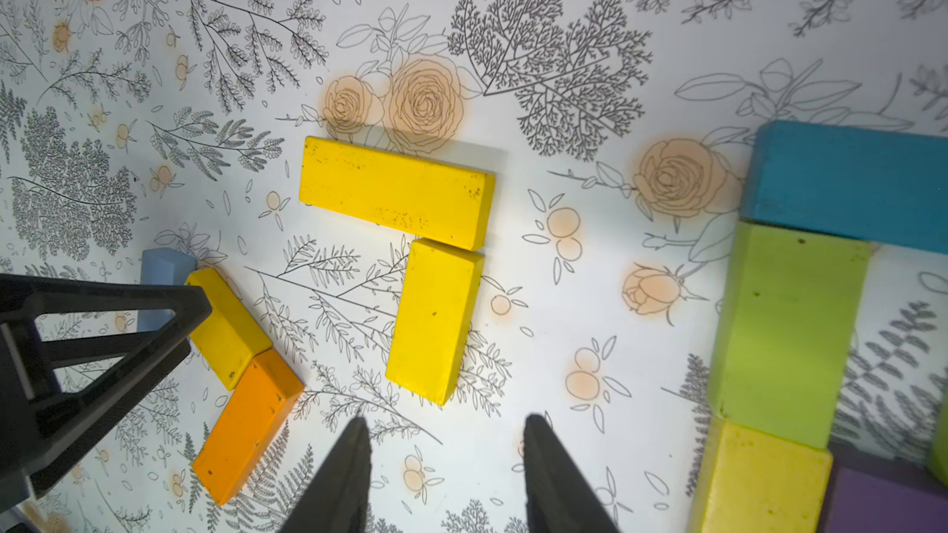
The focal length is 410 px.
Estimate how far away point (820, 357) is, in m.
0.121
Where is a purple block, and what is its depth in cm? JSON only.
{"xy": [892, 519], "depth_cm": 11.7}
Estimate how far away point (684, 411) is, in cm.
14.9
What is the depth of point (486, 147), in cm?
17.3
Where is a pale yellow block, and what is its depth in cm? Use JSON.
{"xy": [763, 477], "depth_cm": 12.8}
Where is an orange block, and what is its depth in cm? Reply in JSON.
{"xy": [267, 391], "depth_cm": 20.9}
